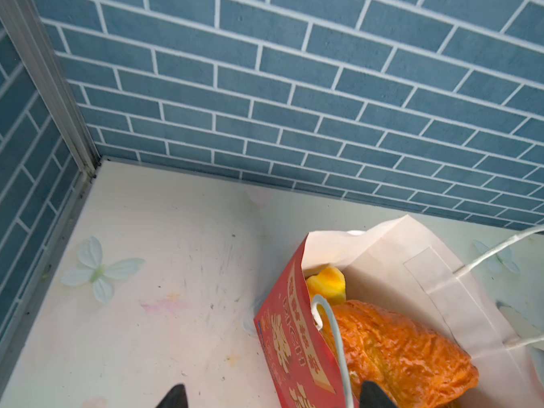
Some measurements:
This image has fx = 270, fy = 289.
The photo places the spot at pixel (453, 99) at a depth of 46 centimeters.
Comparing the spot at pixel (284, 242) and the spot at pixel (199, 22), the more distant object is the spot at pixel (284, 242).
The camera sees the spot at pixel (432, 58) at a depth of 42 centimeters.
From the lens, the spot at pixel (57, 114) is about 49 centimeters away.
